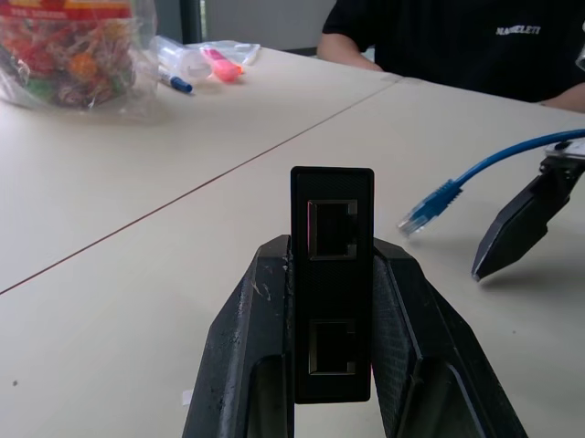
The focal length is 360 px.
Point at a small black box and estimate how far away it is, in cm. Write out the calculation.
Position in the image: (333, 274)
Edges: (332, 167), (332, 402)
Span in pixels = 402 - 167 = 235 px
True span ~ 5.3 cm
Distance from the camera = focal length * true span / span in pixels = 360 * 5.3 / 235 = 8.1 cm
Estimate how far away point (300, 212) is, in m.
0.082
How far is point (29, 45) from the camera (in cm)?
33.5
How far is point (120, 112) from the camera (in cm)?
37.5
